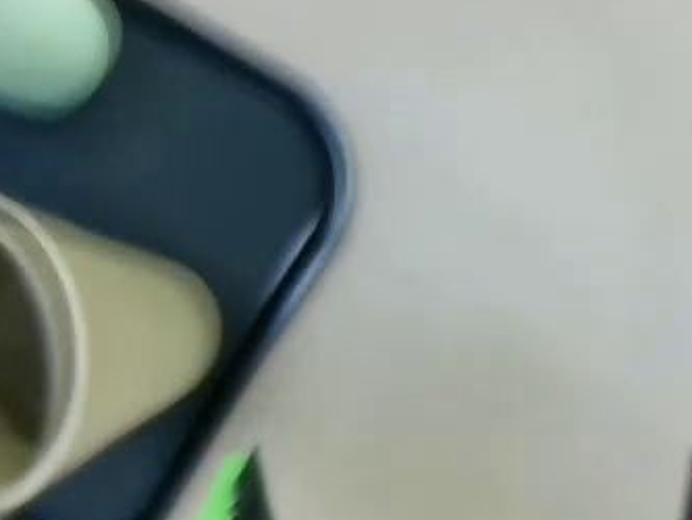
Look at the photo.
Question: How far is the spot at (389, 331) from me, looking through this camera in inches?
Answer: 13.0 in.

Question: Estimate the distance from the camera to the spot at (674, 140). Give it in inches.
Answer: 12.5 in.

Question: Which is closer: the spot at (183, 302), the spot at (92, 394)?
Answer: The spot at (92, 394).

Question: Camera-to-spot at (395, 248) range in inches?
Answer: 13.0 in.

